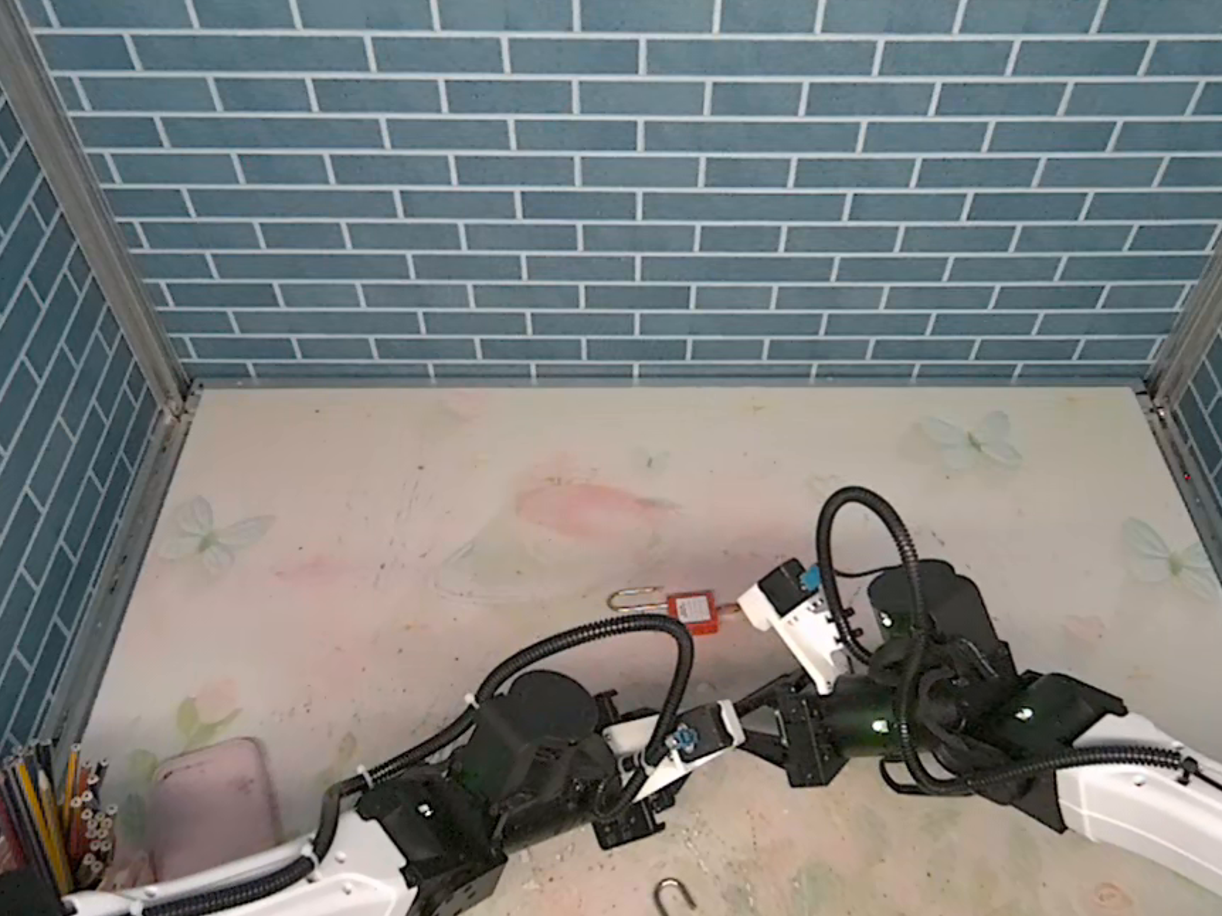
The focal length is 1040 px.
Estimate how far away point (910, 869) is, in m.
0.884
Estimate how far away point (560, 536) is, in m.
1.103
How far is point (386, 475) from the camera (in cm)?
115.0
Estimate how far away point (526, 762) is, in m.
0.616
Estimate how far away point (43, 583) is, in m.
1.005
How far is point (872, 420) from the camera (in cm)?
124.1
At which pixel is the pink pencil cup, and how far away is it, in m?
(47, 793), 0.765 m
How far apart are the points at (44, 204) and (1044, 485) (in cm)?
107.6
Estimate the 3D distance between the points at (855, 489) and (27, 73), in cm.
83.3
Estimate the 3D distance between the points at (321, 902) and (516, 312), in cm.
77.3
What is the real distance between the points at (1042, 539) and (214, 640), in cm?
85.8
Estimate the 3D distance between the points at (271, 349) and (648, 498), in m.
0.488
